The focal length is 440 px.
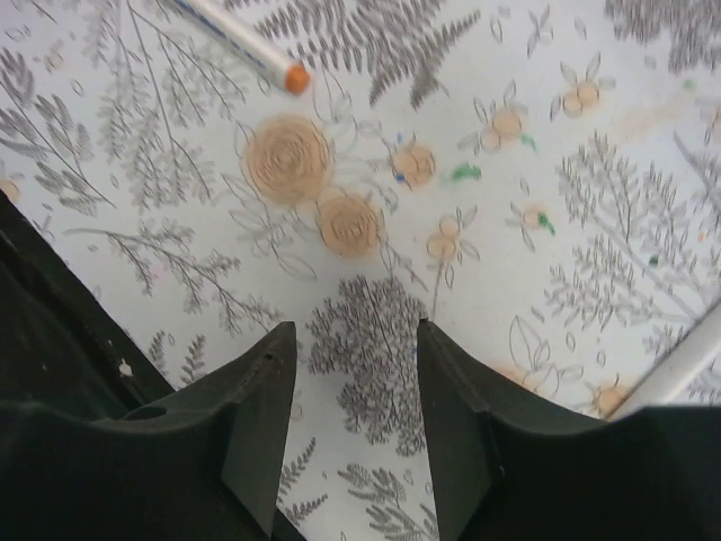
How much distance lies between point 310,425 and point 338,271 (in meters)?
0.074

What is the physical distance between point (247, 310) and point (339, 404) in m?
0.061

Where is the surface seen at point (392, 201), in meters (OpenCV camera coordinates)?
(0.014, -0.033, 0.199)

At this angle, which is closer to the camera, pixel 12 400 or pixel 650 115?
pixel 650 115

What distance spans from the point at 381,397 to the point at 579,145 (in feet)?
0.466

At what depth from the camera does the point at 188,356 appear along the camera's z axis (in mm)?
210

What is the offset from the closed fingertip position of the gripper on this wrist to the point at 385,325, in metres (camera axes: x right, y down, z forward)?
(0.013, 0.003, 0.053)

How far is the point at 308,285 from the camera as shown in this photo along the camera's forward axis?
0.669 feet

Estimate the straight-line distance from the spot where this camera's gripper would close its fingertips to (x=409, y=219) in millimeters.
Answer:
70

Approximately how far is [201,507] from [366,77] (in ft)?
0.596

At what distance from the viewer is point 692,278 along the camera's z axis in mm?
191

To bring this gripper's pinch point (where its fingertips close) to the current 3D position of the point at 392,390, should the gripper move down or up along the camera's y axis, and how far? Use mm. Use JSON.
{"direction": "down", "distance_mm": 34}

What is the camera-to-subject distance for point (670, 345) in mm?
193

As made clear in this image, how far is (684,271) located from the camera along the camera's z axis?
0.191 m

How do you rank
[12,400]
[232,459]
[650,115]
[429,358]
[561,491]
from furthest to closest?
[12,400], [650,115], [429,358], [232,459], [561,491]

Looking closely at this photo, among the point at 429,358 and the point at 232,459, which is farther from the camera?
the point at 429,358

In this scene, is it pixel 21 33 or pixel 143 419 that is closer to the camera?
pixel 143 419

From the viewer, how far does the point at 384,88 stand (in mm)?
196

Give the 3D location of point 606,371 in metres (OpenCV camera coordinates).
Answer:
(0.110, 0.043, 0.196)

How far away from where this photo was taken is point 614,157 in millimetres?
191

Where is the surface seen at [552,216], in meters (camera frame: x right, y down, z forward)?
(0.084, -0.026, 0.194)

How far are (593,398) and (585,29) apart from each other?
0.161 metres

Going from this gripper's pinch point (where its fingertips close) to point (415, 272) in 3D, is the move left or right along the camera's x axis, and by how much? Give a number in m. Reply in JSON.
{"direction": "right", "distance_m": 0.026}

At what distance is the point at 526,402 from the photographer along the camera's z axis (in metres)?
0.081

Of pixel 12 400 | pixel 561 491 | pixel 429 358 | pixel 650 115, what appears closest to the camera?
pixel 561 491

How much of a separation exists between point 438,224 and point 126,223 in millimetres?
146

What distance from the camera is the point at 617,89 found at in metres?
0.189
